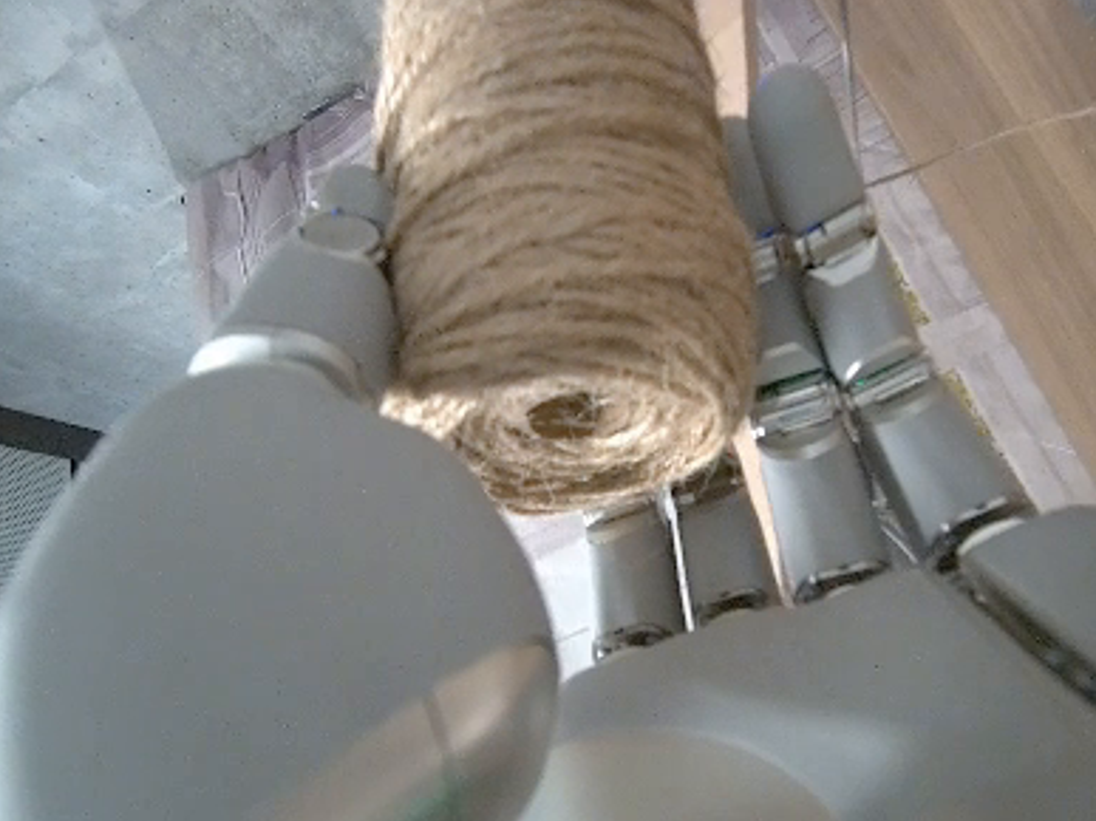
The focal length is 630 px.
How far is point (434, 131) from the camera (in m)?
0.09
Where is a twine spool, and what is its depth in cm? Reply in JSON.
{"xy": [556, 208], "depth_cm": 8.7}
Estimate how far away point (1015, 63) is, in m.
0.38
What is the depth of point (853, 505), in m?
0.11
